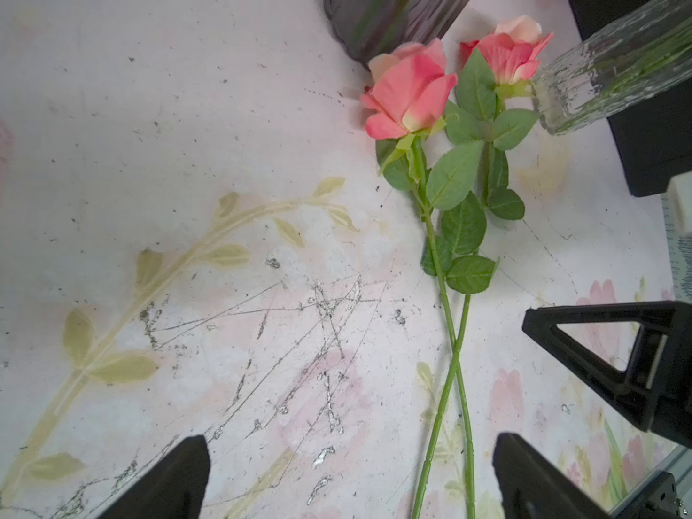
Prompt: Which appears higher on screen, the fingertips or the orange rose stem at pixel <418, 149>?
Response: The orange rose stem at pixel <418, 149>.

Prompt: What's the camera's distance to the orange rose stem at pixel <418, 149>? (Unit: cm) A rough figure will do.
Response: Approximately 25 cm.

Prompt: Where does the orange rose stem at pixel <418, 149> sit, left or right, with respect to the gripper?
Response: Right.

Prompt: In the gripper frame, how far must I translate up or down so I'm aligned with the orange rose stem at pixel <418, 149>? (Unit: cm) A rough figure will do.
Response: Up by 6 cm.

